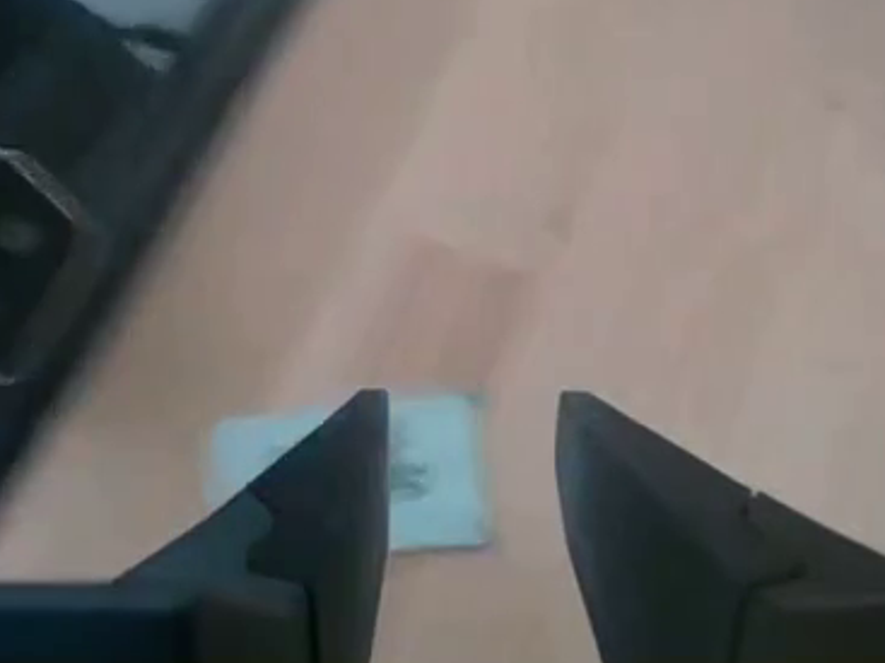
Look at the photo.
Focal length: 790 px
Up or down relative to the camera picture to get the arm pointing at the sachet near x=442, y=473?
The gripper should go down.

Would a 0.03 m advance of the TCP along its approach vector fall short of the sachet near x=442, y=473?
yes

